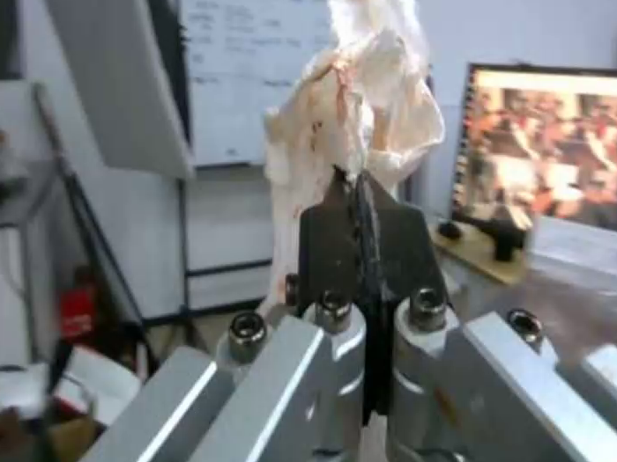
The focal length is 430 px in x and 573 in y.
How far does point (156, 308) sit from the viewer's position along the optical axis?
9.545 feet

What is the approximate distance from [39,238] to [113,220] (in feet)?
2.858

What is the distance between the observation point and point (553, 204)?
3.869 ft

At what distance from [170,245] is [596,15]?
4.003 meters

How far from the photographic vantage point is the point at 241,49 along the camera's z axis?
2642 millimetres

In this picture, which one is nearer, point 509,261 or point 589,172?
point 589,172

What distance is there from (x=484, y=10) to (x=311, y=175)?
12.490 feet

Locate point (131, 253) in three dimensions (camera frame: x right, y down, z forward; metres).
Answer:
(-1.129, 0.101, 2.784)

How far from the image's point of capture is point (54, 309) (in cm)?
217.8

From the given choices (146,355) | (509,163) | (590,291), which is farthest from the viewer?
(146,355)

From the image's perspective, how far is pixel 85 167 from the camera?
8.462 ft

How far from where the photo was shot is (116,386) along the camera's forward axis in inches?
68.98

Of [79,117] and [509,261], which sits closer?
[509,261]

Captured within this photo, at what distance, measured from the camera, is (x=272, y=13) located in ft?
8.781

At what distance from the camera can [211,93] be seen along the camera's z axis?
2.623 m

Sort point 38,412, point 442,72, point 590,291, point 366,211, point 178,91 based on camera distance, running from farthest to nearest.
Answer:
point 442,72
point 178,91
point 38,412
point 590,291
point 366,211

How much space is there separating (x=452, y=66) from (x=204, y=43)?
1.994 meters

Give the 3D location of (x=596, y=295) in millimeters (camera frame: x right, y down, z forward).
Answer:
(224, 37, 331)

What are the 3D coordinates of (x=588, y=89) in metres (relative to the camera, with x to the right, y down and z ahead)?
(0.785, -0.299, 1.167)

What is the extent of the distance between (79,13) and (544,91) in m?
1.505

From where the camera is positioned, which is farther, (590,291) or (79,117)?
(79,117)

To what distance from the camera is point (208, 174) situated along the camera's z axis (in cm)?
289.1

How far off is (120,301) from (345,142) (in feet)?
9.477
